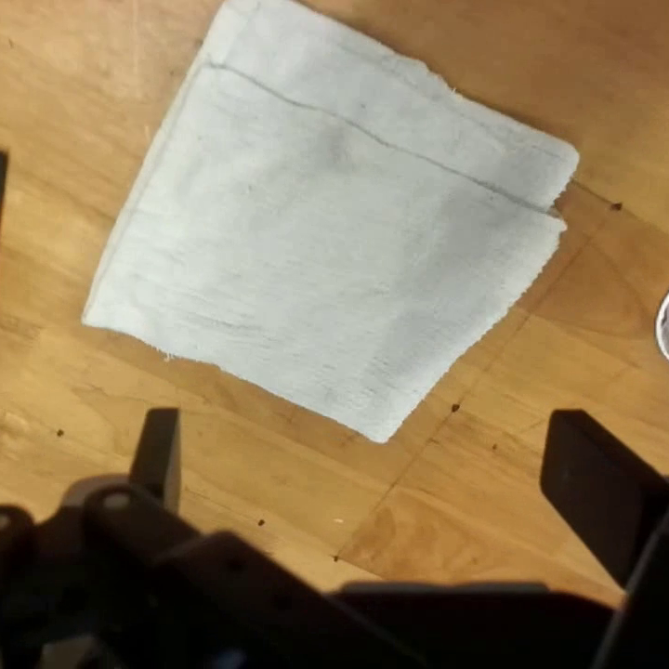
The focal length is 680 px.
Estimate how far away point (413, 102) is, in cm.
36.2
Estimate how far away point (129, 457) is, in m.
0.483
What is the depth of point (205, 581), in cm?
8.8
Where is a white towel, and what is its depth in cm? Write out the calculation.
Location: (334, 238)
Edges: (151, 145), (507, 310)
Apparent size = √((507 - 151)² + (310 - 145)²) = 392 px
Actual size ≈ 22.8 cm
Depth = focal length × actual size / apparent size = 680 × 22.8 / 392 = 39.6 cm
